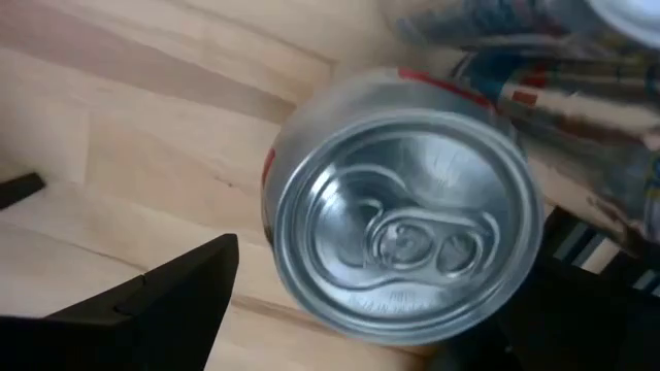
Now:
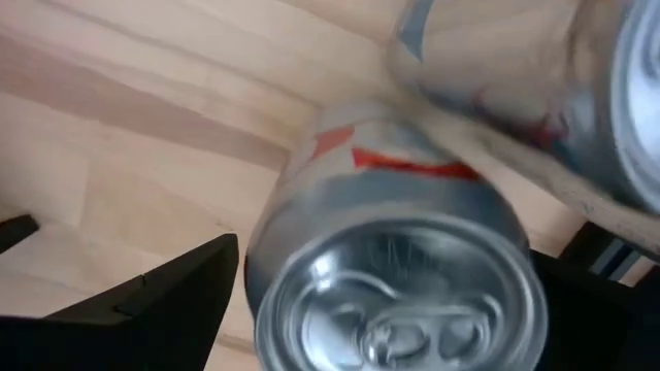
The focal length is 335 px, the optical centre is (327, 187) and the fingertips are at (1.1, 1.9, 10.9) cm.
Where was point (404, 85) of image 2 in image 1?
[400, 26]
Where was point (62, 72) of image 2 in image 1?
[61, 25]
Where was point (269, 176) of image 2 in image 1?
[272, 129]
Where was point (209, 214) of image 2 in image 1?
[212, 170]
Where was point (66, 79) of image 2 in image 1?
[65, 33]
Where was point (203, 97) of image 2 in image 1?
[202, 49]
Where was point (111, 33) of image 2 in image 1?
out of view
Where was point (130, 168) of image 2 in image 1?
[131, 123]
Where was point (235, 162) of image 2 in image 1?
[238, 116]
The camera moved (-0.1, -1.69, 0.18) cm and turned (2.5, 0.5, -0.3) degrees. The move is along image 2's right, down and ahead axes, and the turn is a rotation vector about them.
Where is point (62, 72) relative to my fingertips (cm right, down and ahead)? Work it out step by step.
Match in image 1: (61, 25)
Lens distortion: small
With the camera's turn undone = (61, 25) rotated by (-2.5, -0.5, 0.3) degrees = (62, 40)
Disparity in y = 40 − 72 = -32 px
Pixels from centre = 40 − 187 = -147 px
Depth = (focal length × move down − pixels from centre × move ahead) / disparity = (335 × (-1.69) − (-147) × 0.18) / (-32) = (-566.15 − (-26.46)) / (-32) = -539.69 / (-32) = 16.9 cm
Right of the camera ≈ -13.6 cm
Down from the camera ≈ -5.9 cm
From the fingertips = (right, down, depth) − fingertips = (-13.6, -5.9, 16.9) − (1.1, 1.9, 10.9) = (-14.7, -7.8, 6.0) cm
Between the fingers? no
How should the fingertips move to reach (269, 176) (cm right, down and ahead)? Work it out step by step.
Match in image 1: (272, 129)
Lens distortion: small
With the camera's turn undone = (272, 129) rotated by (-2.5, -0.5, 0.3) degrees = (270, 144)
Disparity in y = 144 − 176 = -32 px
Pixels from centre = 144 − 187 = -43 px
Depth = (focal length × move down − pixels from centre × move ahead) / disparity = (335 × (-1.69) − (-43) × 0.18) / (-32) = (-566.15 − (-7.74)) / (-32) = -558.41 / (-32) = 17.5 cm
Right of the camera = (x − centre x) × depth / focal length = (269 − 327) × 17.5 / 335 = -3.0 cm
Down from the camera = (y − centre y) × depth / focal length = (176 − 187) × 17.5 / 335 = -0.6 cm
From the fingertips = (right, down, depth) − fingertips = (-3.0, -0.6, 17.5) − (1.1, 1.9, 10.9) = (-4.1, -2.5, 6.6) cm
Between the fingers? no
